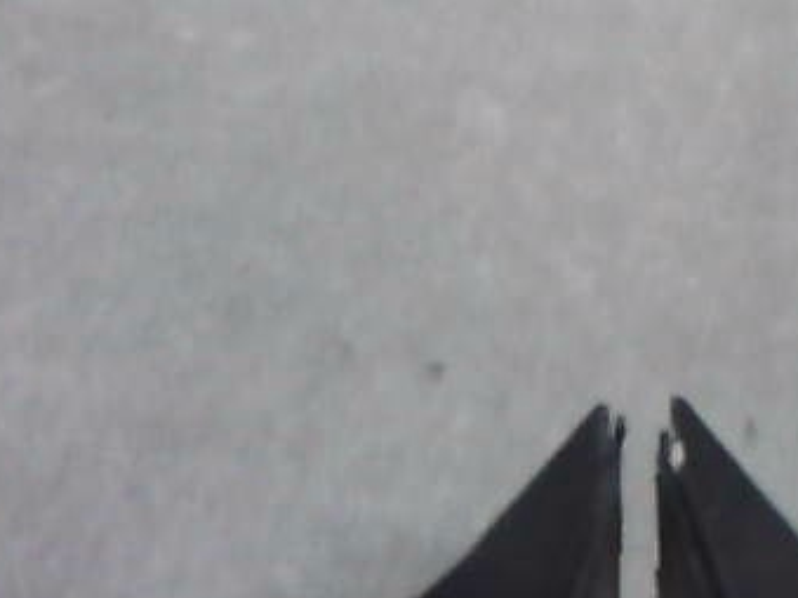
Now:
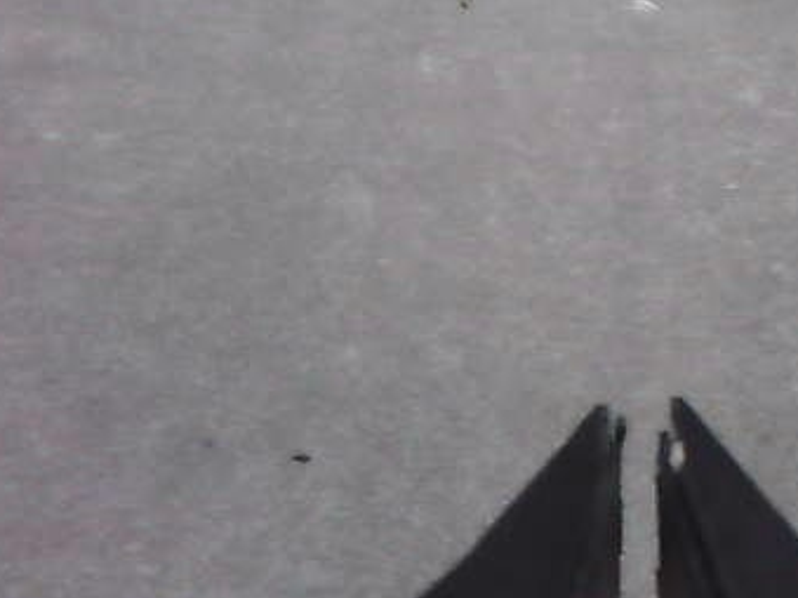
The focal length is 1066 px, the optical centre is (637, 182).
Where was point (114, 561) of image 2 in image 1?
[255, 460]
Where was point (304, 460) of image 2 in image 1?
[440, 371]
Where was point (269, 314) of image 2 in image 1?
[402, 223]
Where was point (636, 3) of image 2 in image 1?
out of view
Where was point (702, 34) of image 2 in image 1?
out of view
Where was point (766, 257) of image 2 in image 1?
out of view
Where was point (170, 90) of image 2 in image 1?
out of view
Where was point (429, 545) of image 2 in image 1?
hidden
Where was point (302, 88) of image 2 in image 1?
out of view
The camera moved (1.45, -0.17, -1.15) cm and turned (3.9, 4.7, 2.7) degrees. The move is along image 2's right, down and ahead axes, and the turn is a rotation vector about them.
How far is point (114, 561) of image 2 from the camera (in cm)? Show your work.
Match in image 1: (255, 460)
Lens distortion: small
Corrected for the turn = (255, 460) rotated by (-3.9, -4.7, -2.7) degrees = (160, 571)
Disparity in x = 160 - 114 = 46 px
Pixels from centre = 160 - 637 = -477 px
Depth = (focal length × move right - pixels from centre × move ahead) / disparity = (1066 × 1.45 - (-477) × (-1.15)) / 46 = (1545.7 - 548.55) / 46 = 997.15 / 46 = 21.7 cm
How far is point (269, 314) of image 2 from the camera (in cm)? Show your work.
Match in image 1: (402, 223)
Lens distortion: small
Corrected for the turn = (402, 223) rotated by (-3.9, -4.7, -2.7) degrees = (311, 311)
Disparity in x = 311 - 269 = 42 px
Pixels from centre = 311 - 637 = -326 px
Depth = (focal length × move right - pixels from centre × move ahead) / disparity = (1066 × 1.45 - (-326) × (-1.15)) / 42 = (1545.7 - 374.9) / 42 = 1170.8 / 42 = 27.9 cm
